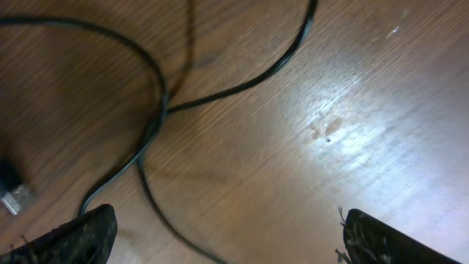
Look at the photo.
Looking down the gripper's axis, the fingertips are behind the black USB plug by 0.041 m.
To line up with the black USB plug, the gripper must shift left.
